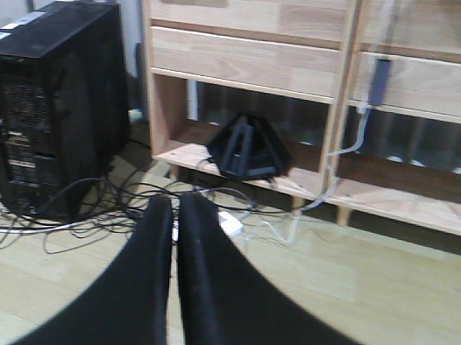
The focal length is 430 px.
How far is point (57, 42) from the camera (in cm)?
123.7
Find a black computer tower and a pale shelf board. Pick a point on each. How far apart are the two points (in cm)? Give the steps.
Black computer tower: at (46, 75), depth ≈ 118.0 cm
Pale shelf board: at (442, 215), depth ≈ 127.5 cm
Difference in the image plane ≈ 119.9 cm
Depth difference = 127.5 - 118.0 = 9.5 cm
Total distance = sqrt(difference in the image plane^2 + depth difference^2) = sqrt(119.9^2 + 9.5^2) = 120.3 cm
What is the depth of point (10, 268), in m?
1.283
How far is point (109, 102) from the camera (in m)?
1.597
